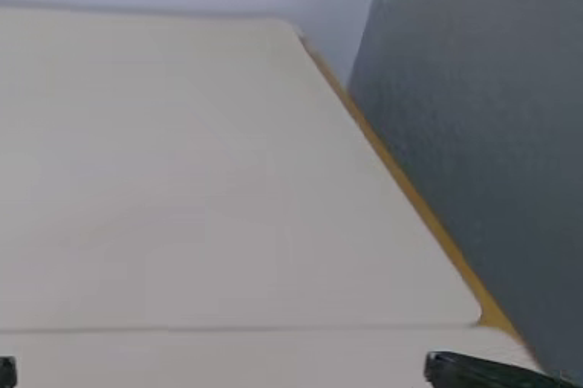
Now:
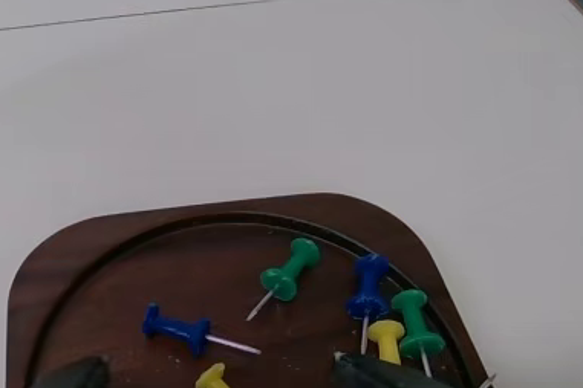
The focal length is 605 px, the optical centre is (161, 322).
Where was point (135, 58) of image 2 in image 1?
[215, 386]
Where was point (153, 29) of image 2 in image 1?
[229, 358]
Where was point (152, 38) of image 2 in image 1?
[228, 367]
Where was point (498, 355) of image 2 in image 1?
out of view
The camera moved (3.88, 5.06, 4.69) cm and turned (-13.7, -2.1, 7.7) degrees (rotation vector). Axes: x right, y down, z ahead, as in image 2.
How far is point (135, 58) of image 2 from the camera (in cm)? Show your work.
In image 1: (215, 386)
Lens distortion: small
Corrected for the turn = (215, 386) rotated by (13.7, 2.1, -7.7) degrees = (236, 232)
Shift in y = 232 - 58 = 174 px
Pixels from centre = 232 - 322 = -90 px
Depth = (focal length * move down - pixels from centre * move ahead) / shift = (605 * 5.06 - (-90) * 4.69) / 174 = (3061.3 - (-422.1)) / 174 = 3483.4 / 174 = 20.0 cm
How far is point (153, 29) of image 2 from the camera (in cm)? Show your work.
In image 1: (229, 358)
Lens distortion: small
Corrected for the turn = (229, 358) rotated by (13.7, 2.1, -7.7) degrees = (247, 201)
Shift in y = 201 - 29 = 172 px
Pixels from centre = 201 - 322 = -121 px
Depth = (focal length * move down - pixels from centre * move ahead) / shift = (605 * 5.06 - (-121) * 4.69) / 172 = (3061.3 - (-567.49)) / 172 = 3628.79 / 172 = 21.1 cm
